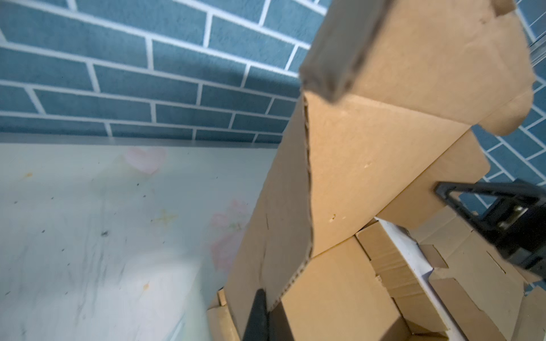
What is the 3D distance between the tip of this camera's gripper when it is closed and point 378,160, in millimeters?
126

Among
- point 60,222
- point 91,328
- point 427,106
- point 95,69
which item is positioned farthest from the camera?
point 95,69

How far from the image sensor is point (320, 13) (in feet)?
0.847

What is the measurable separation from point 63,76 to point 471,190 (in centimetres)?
50.0

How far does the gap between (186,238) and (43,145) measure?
21.0 cm

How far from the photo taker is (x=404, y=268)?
28.8 cm

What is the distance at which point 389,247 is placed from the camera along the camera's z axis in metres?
0.299

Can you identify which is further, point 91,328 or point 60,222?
point 60,222

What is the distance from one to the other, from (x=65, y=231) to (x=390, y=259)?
0.426 m

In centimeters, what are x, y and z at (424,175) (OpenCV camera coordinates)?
(20.9, -1.3, 25.1)

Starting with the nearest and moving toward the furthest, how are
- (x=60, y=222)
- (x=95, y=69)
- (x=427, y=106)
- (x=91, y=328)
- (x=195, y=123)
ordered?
(x=427, y=106) < (x=91, y=328) < (x=60, y=222) < (x=95, y=69) < (x=195, y=123)

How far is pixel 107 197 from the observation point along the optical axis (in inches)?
9.34

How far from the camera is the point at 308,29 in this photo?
26.9 centimetres

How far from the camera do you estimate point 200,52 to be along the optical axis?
25.0 cm

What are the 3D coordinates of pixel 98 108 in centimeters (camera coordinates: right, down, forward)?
(-23.1, -10.2, 26.5)

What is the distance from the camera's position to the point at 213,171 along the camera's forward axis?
315 mm

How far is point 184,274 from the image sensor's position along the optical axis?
0.735 ft

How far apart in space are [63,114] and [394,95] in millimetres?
377

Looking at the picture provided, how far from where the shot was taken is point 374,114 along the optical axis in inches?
4.10

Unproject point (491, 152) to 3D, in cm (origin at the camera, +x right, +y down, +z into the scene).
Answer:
(66.5, -9.4, 56.3)

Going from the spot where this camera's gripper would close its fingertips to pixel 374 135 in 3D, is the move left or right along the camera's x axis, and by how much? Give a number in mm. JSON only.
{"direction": "right", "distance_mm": 69}

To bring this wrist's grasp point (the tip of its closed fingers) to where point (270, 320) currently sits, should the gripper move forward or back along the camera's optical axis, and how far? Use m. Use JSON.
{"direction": "back", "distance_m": 0.022}

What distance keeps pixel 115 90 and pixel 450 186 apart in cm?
44.9

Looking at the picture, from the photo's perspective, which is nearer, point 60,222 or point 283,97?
point 60,222

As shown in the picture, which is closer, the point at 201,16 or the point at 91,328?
the point at 91,328

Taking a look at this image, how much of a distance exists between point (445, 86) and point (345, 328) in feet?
0.872

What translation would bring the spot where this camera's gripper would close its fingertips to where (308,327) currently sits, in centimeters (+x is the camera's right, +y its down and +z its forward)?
(5.3, 10.7, 13.4)
